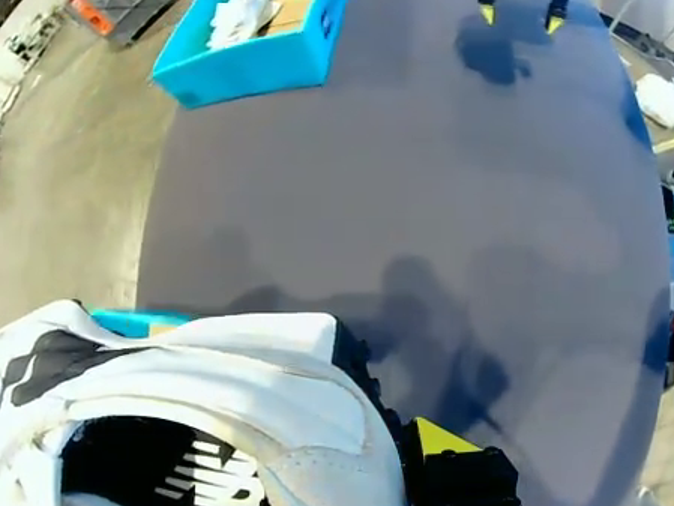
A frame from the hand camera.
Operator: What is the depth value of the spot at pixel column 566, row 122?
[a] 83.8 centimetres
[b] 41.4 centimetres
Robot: b
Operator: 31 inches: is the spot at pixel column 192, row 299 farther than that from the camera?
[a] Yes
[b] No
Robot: b
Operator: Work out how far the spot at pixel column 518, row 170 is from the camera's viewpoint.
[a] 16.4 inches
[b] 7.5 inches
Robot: a
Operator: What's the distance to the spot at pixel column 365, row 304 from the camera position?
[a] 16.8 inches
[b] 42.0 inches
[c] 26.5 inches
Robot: a
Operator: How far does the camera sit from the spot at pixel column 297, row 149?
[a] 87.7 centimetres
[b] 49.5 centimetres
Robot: b
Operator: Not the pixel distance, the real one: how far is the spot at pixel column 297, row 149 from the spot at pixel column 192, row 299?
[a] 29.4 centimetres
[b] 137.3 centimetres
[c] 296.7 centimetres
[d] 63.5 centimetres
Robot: a
